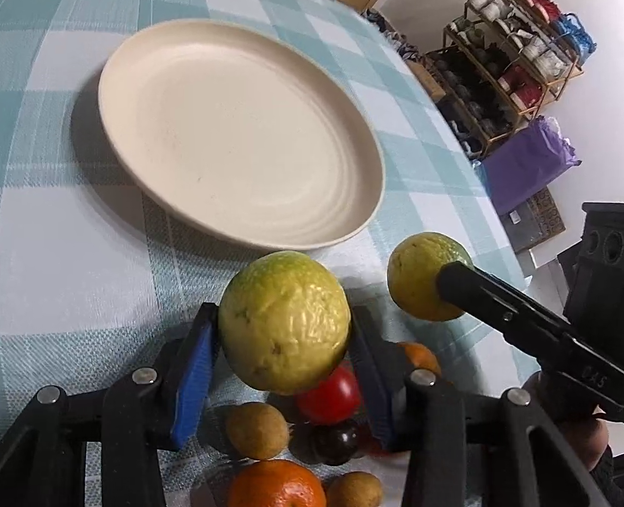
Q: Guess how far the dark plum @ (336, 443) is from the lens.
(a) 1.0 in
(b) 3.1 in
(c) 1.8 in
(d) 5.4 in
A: (d) 5.4 in
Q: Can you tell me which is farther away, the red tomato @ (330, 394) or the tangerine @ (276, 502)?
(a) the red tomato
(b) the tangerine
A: (a) the red tomato
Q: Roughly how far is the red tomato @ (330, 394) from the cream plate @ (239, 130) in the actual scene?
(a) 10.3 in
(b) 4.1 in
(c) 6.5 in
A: (c) 6.5 in
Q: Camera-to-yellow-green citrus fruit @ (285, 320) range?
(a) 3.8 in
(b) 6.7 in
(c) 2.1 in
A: (a) 3.8 in
